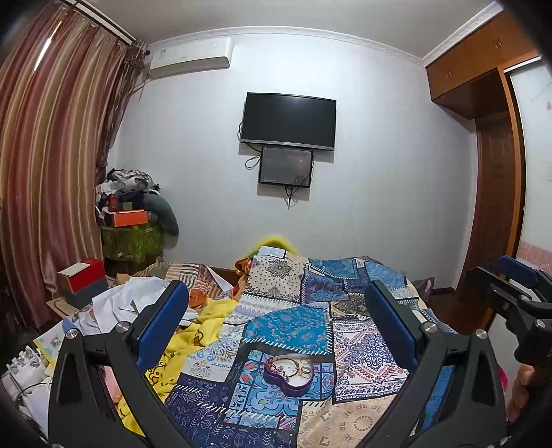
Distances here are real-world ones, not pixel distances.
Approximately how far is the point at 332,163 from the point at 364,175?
11.73 inches

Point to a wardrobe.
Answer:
[489,172]

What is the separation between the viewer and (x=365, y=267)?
1.009 m

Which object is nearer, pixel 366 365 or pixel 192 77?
pixel 366 365

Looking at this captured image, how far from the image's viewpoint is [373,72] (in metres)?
1.459

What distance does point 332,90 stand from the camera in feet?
4.975

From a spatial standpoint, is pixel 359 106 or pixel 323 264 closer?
pixel 323 264

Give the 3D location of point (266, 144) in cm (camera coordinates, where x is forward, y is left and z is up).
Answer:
(157.4, 7.9, 60.2)

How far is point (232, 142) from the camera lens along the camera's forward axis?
5.348 ft

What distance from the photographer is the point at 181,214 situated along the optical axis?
1741mm

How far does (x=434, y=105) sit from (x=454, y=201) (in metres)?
1.016

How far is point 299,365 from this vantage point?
14.01 inches

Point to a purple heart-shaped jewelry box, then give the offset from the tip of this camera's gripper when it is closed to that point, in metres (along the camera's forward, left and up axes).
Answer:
(291, 373), offset (0.204, -0.028, -0.259)

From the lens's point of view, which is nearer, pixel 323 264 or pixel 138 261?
pixel 323 264

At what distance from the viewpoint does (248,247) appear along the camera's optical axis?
176.7cm

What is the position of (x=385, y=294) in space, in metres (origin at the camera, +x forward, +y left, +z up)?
(0.093, -0.055, -0.036)

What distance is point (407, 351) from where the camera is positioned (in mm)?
62

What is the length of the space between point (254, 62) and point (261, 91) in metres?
0.335

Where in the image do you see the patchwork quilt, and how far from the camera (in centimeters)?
(365, 351), 37.2 centimeters

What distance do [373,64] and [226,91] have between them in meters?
1.407
